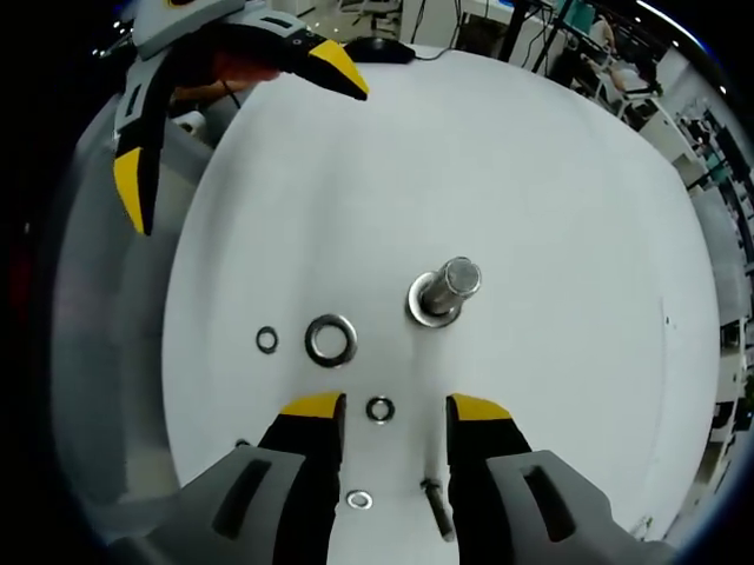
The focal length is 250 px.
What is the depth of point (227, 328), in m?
0.157
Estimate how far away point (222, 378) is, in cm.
14.8
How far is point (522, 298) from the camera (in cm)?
16.9
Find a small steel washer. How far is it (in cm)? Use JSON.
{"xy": [325, 320], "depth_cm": 16.1}
